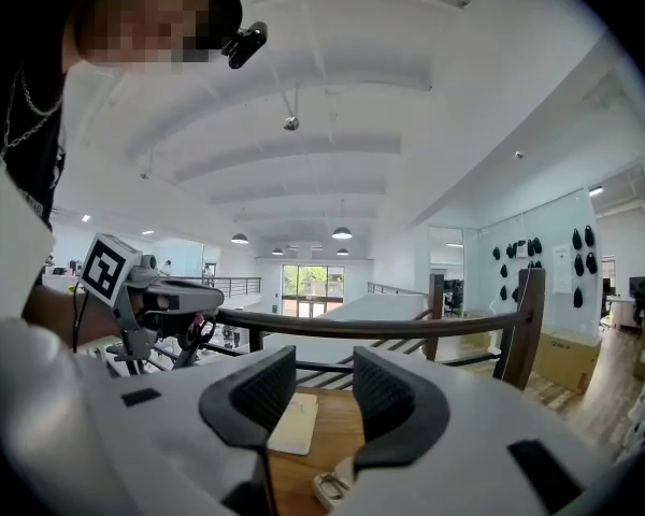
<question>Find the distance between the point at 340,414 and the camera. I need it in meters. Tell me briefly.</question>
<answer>The range from the camera to the point at 340,414 is 0.414 m.</answer>
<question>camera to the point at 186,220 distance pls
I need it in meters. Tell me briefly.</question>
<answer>In camera coordinates, the point at 186,220 has a depth of 4.350 m.</answer>
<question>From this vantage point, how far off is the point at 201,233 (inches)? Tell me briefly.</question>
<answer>The range from the camera to the point at 201,233 is 189.3 in.</answer>
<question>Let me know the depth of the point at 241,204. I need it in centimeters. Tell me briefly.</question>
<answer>The point at 241,204 sits 487.0 cm from the camera.</answer>
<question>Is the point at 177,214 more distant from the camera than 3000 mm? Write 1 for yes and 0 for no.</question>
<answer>1</answer>
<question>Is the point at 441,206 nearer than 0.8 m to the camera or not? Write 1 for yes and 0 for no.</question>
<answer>0</answer>
